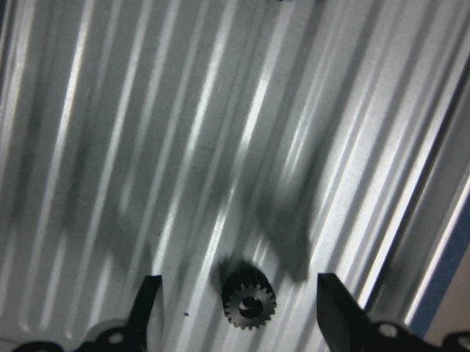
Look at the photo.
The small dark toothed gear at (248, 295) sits 0.9cm from the gripper's fingertips.
